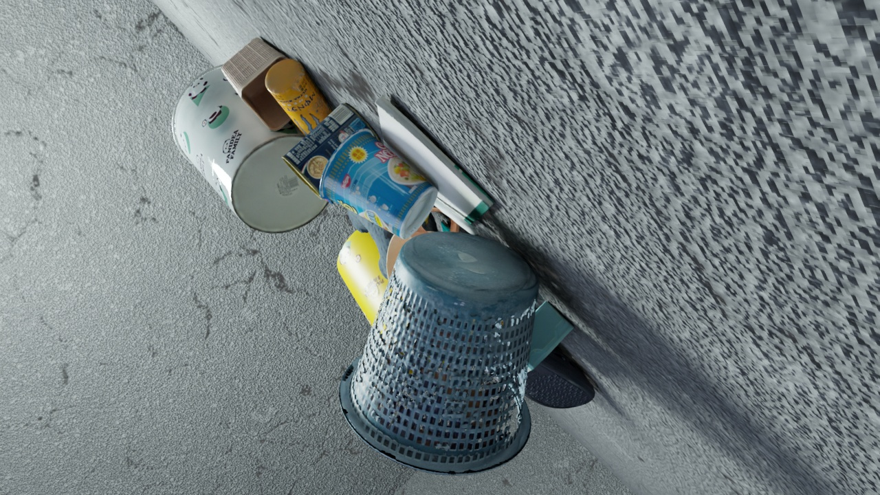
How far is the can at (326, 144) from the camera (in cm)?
83.5
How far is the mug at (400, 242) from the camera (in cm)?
82.3
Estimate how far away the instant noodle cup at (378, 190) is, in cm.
72.7
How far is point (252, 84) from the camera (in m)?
0.916
